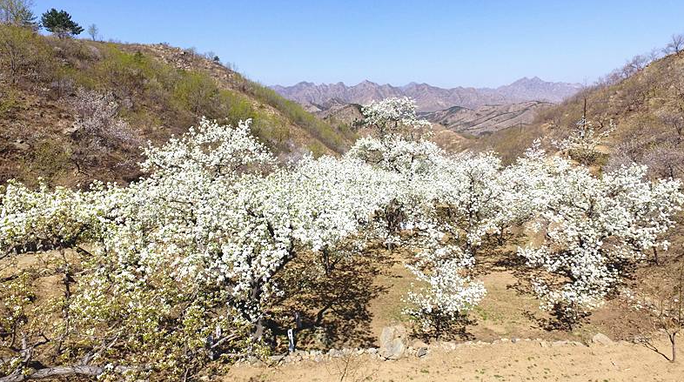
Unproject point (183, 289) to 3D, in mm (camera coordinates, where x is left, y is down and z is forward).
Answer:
(6782, 4198, 14157)

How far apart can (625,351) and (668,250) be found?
48.3ft

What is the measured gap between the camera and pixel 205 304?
13.8 meters

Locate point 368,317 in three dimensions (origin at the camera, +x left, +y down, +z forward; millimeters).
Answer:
(-1806, 8619, 22667)

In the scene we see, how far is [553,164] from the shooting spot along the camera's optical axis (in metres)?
35.3

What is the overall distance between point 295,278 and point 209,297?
8.53 metres

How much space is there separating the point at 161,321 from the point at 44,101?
48875 mm

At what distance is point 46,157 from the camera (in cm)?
3602

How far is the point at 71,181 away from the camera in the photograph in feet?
116

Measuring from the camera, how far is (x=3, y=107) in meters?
39.9

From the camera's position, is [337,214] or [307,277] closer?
[337,214]

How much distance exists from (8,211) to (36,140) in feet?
108

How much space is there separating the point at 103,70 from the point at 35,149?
1412 inches

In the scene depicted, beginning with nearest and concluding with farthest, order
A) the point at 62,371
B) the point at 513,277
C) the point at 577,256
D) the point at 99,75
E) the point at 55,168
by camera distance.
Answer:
the point at 62,371
the point at 577,256
the point at 513,277
the point at 55,168
the point at 99,75

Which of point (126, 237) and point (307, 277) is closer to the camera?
point (126, 237)

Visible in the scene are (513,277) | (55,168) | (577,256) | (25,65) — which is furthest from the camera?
(25,65)

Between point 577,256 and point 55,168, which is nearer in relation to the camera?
point 577,256

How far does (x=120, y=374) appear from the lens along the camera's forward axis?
12.7 meters

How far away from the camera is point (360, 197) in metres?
22.9

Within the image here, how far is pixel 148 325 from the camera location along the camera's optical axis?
11.1 m

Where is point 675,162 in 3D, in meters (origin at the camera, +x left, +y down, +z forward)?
(-35.33, -3.04, 35.25)

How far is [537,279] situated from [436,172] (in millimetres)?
15005

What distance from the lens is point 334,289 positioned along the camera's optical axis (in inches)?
1042
